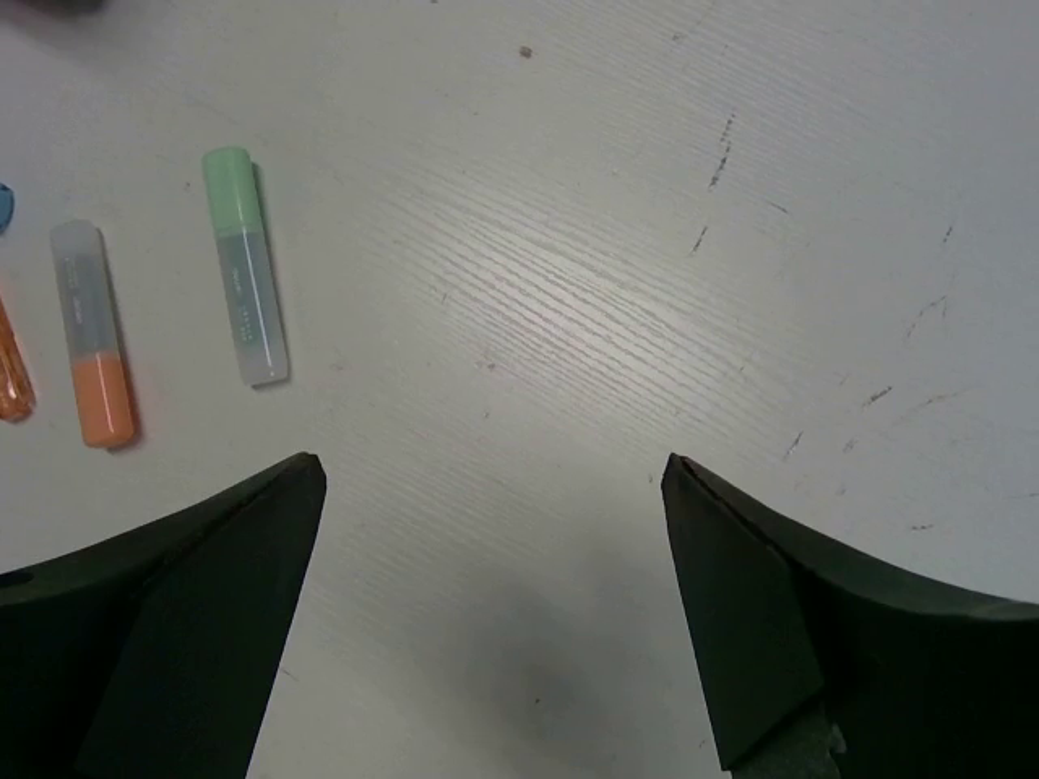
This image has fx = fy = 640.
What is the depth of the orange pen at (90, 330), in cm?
33.5
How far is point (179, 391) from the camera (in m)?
0.324
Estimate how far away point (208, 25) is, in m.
0.336
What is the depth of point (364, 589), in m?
0.307
